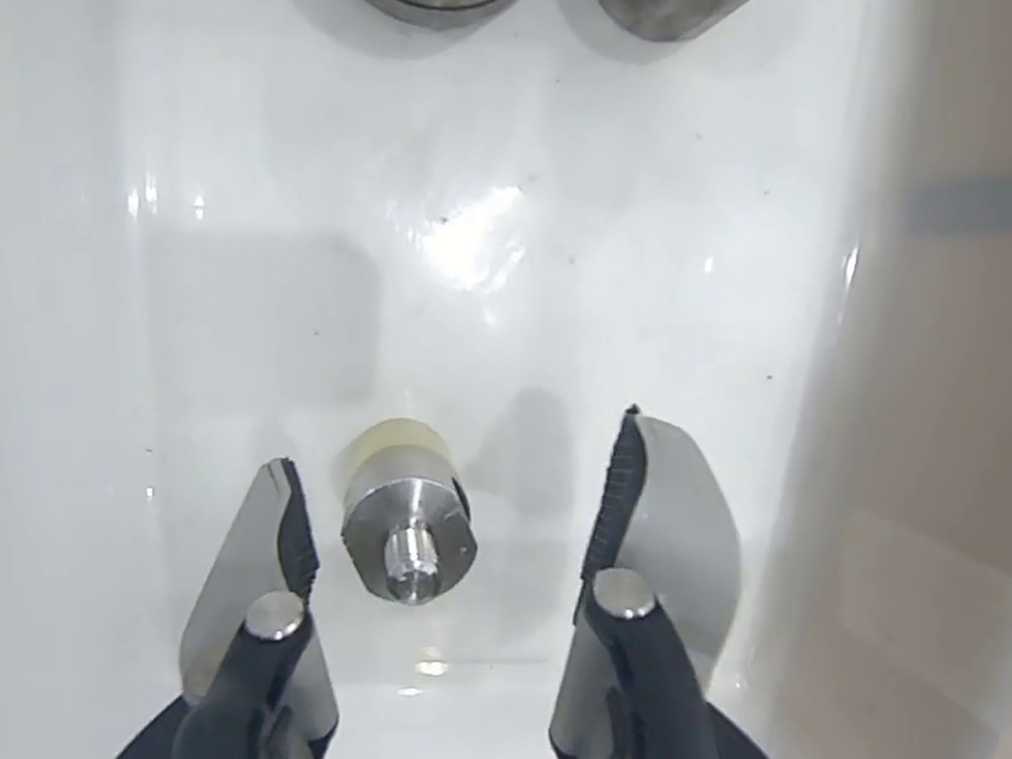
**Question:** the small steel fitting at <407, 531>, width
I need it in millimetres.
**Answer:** 24 mm.

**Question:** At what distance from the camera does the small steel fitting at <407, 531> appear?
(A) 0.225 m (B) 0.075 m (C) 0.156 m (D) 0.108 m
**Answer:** D

